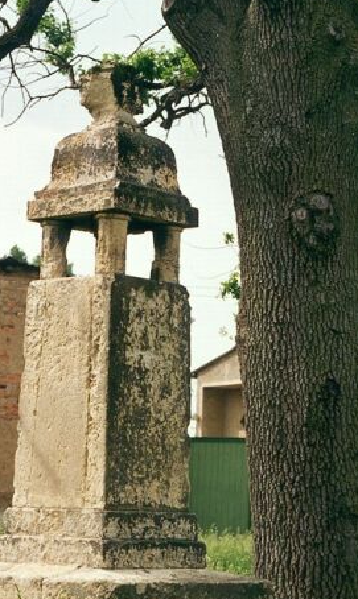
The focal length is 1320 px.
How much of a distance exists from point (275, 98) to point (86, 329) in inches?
139

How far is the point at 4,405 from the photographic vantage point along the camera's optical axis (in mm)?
24091

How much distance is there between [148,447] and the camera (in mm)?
7126

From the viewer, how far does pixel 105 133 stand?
762 centimetres

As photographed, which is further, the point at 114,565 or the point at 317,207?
the point at 317,207

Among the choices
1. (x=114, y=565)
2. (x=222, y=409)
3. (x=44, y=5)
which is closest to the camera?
(x=114, y=565)

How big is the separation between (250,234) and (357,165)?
38.3 inches

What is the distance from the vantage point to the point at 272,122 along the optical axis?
1001 cm

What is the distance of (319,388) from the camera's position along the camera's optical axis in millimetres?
9748

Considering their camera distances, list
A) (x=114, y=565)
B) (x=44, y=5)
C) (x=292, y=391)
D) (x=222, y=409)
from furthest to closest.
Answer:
(x=222, y=409) > (x=44, y=5) > (x=292, y=391) > (x=114, y=565)

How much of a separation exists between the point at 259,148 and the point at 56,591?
14.6ft

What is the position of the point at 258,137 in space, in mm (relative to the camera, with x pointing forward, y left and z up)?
(10052, -596, 1212)

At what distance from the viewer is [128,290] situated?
7213 mm

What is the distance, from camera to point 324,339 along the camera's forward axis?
9.83 m

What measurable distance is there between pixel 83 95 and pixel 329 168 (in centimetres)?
255

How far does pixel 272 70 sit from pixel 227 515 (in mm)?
16048

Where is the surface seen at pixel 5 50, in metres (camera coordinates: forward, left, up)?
(12.63, 1.62, 2.33)

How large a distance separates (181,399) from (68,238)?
120 centimetres

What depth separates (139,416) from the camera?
709 cm

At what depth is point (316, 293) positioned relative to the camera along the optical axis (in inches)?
388

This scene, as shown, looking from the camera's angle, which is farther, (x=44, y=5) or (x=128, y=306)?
(x=44, y=5)

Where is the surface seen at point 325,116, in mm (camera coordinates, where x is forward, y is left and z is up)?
(10014, -1097, 1364)
